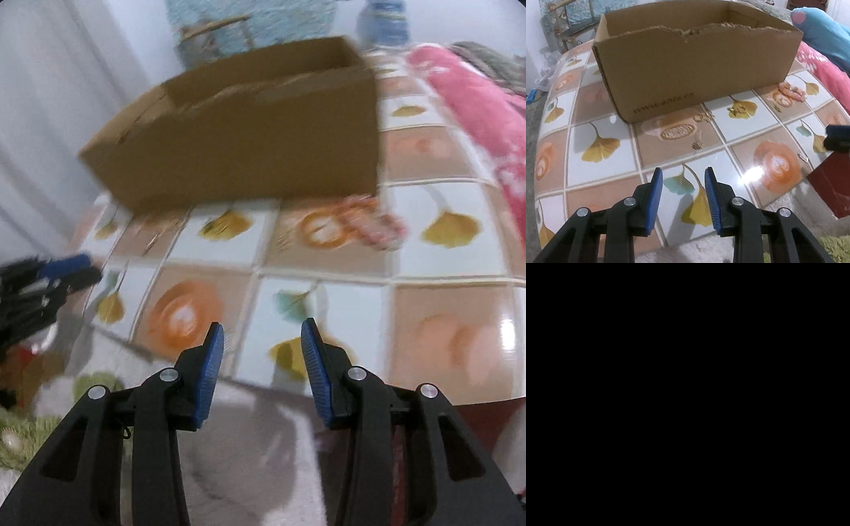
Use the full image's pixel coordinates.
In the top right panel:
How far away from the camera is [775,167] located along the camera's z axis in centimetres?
16.0

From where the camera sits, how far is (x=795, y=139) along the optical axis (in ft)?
0.606

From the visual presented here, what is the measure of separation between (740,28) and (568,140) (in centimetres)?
25.6

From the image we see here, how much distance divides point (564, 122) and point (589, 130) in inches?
2.40

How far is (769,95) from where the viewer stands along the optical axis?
0.777 feet

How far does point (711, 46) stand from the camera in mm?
146

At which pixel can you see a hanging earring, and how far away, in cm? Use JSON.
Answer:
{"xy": [697, 141], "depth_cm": 18.1}

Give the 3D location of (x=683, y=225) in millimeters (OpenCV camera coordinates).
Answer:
(-4, 85, 125)

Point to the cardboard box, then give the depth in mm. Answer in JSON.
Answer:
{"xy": [691, 72], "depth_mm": 165}

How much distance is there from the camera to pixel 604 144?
0.570 ft

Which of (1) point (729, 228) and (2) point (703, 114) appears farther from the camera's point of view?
(2) point (703, 114)

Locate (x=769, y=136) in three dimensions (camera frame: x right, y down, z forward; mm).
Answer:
(104, 7, 187)

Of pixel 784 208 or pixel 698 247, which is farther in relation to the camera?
pixel 698 247

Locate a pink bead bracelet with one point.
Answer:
(793, 92)

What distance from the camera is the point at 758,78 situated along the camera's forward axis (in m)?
0.224

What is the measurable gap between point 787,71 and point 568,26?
189.0 cm

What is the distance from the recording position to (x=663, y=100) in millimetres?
184

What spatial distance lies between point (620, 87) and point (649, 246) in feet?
0.505

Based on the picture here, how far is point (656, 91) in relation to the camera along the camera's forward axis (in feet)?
0.551

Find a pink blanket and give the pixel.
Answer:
(838,90)

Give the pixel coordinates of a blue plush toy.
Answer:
(838, 35)

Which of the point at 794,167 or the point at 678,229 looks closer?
the point at 678,229

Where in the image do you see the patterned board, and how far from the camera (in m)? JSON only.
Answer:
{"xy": [599, 113], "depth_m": 0.204}
